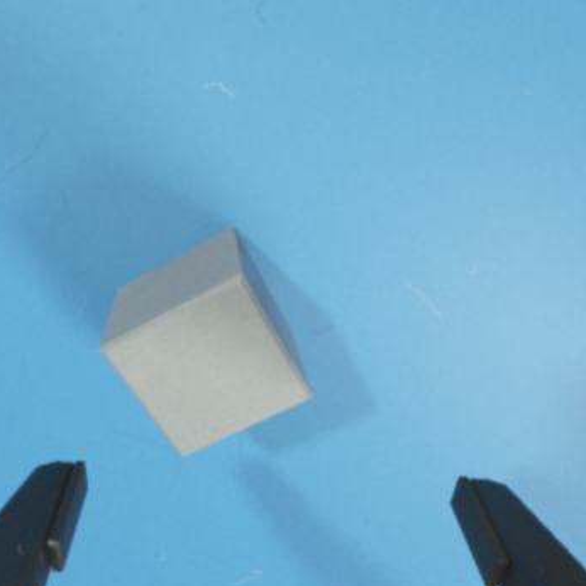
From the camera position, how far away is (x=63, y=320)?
0.437 feet

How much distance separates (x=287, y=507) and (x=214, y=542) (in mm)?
27

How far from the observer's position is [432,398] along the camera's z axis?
0.159 meters

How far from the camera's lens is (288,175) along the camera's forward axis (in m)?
0.128

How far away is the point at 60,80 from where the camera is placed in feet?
0.369

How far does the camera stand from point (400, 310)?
0.480ft

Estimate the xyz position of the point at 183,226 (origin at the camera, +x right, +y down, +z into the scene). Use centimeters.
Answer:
(-2.6, -1.6, 12.9)

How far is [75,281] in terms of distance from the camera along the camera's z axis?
0.426 ft

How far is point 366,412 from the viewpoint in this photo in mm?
158

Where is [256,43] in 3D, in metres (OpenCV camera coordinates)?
(-0.008, -0.051, 0.116)

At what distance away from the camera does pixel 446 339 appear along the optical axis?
0.152m

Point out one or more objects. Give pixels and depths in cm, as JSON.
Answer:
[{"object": "block", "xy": [205, 344], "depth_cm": 10.6}]
